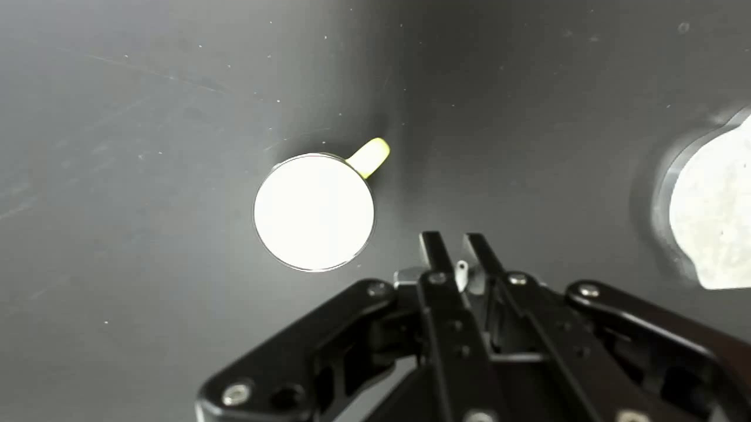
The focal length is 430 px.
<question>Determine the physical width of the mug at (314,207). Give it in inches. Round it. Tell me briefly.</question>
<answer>Approximately 4 in.</answer>
